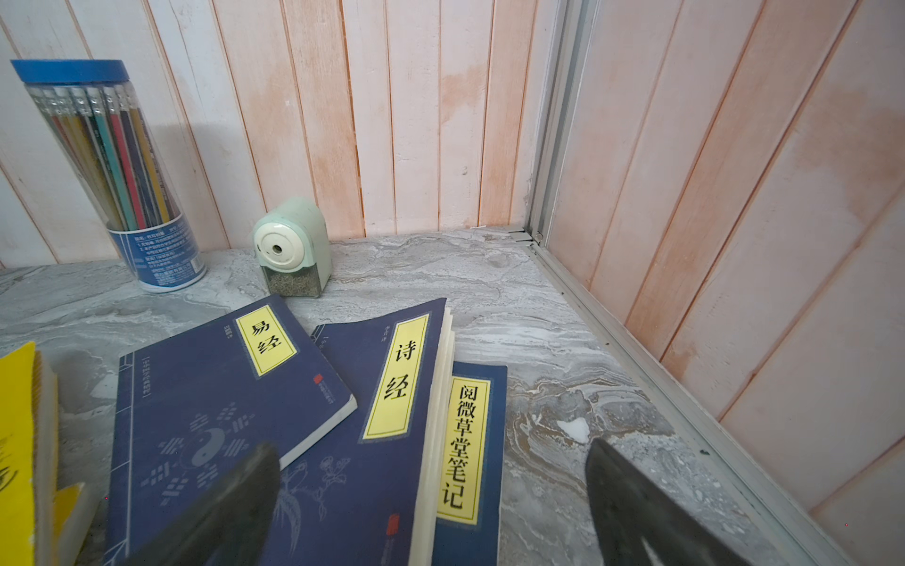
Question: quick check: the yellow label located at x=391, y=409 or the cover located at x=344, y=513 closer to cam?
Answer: The cover

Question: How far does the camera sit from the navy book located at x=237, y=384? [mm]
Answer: 239 mm

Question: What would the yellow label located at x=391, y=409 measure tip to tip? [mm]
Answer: 89 mm

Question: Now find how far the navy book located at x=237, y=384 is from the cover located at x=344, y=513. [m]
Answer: 0.141 m

